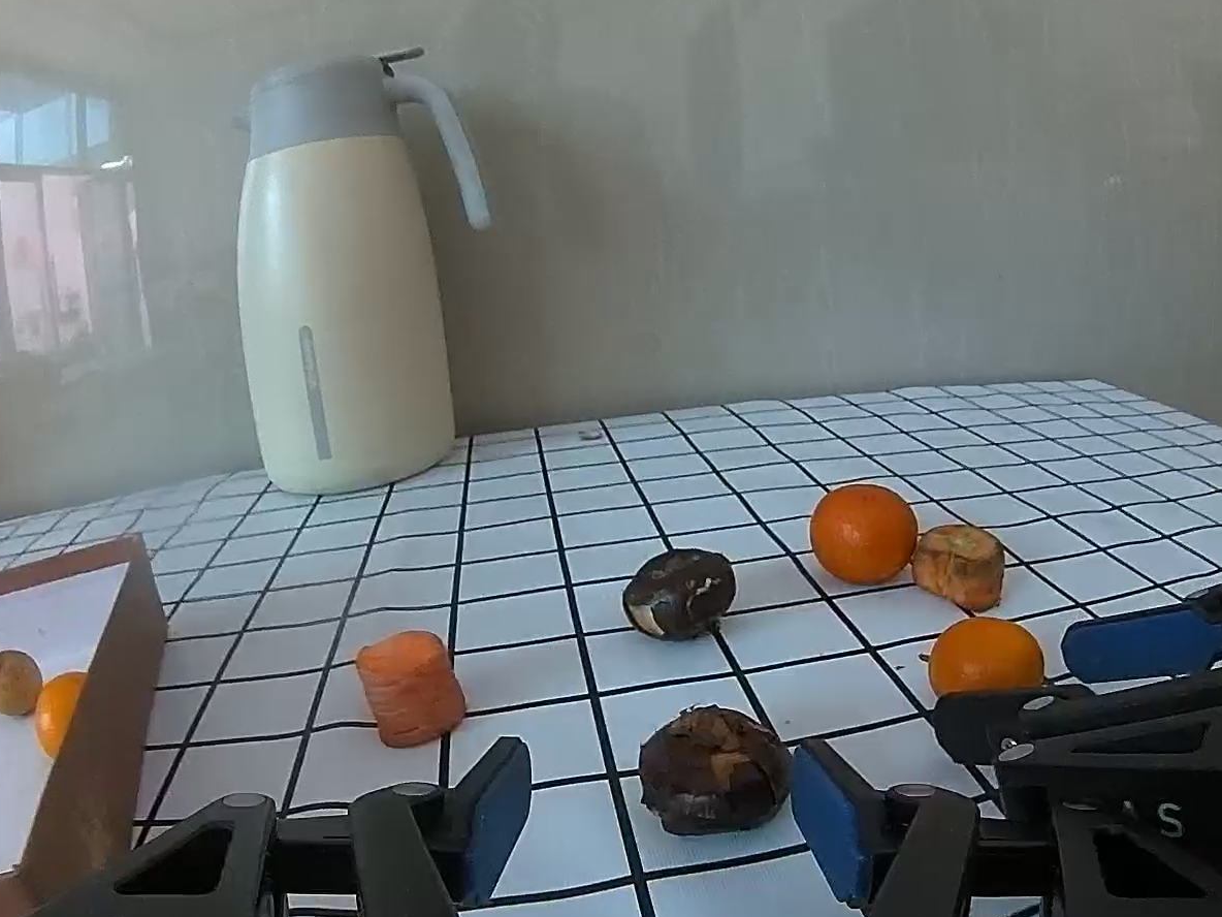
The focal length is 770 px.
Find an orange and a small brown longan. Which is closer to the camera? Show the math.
Orange: at (865, 530), depth ~ 28.1 cm
Small brown longan: at (10, 678), depth ~ 21.2 cm
Compare the depths: 21.2 < 28.1
Answer: small brown longan
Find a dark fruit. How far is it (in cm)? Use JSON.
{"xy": [715, 771], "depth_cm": 17.3}
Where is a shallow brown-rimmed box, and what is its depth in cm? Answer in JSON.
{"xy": [79, 810], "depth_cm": 14.2}
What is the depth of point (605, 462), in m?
0.460
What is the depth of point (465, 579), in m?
0.322
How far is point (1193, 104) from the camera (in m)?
0.558
